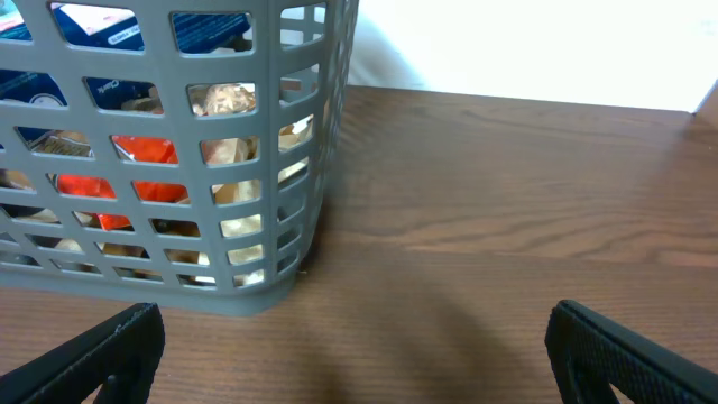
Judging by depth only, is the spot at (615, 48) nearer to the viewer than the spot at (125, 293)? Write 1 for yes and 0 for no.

0

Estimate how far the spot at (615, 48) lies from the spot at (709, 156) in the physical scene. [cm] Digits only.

19.4

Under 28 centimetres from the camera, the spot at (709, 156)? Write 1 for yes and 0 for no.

0

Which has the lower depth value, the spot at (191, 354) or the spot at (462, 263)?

spot at (191, 354)

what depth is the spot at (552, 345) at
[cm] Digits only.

7.2

